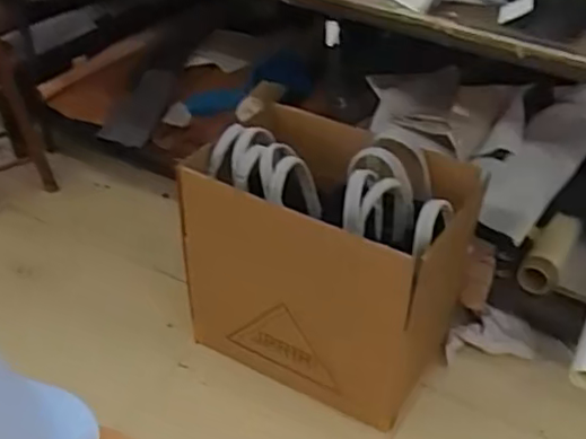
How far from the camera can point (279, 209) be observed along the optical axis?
1489 millimetres

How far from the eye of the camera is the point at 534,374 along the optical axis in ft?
5.957

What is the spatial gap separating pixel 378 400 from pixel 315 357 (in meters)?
0.181

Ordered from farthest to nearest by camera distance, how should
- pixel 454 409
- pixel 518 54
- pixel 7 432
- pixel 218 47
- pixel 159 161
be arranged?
1. pixel 218 47
2. pixel 159 161
3. pixel 454 409
4. pixel 518 54
5. pixel 7 432

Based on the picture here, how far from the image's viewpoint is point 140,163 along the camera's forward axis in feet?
7.769

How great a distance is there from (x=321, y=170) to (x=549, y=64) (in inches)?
22.72

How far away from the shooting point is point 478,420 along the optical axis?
1.786m

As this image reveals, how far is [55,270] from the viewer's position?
222.7 cm

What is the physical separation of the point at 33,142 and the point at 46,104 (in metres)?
0.151

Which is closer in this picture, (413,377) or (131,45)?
(413,377)

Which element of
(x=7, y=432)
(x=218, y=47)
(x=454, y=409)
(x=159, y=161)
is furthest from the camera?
(x=218, y=47)

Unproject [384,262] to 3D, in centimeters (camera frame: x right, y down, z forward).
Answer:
(18.5, 8.7, 141.7)

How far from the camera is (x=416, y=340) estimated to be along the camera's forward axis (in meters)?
1.823

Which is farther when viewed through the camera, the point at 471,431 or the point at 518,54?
the point at 471,431

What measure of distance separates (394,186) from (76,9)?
1.544 meters

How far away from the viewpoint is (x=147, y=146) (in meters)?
2.343

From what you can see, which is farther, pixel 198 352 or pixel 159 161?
pixel 159 161

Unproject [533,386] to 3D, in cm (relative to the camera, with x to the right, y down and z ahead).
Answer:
(62.7, 43.6, 179.9)

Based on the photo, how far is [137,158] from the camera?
238.1 cm

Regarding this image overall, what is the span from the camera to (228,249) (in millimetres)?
1645

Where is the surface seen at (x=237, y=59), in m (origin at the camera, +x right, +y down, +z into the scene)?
(-0.189, -0.550, 2.466)

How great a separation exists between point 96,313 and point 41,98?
0.865 m

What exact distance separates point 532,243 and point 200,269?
0.903 m
